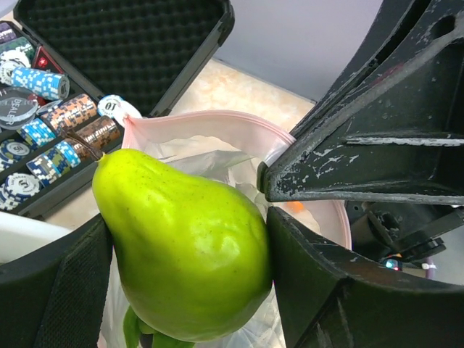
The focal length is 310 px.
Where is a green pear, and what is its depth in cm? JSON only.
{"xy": [187, 225], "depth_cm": 11.5}
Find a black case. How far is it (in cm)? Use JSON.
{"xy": [131, 48], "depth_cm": 47.7}
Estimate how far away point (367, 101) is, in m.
0.110
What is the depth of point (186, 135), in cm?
15.7
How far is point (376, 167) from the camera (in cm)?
12.5
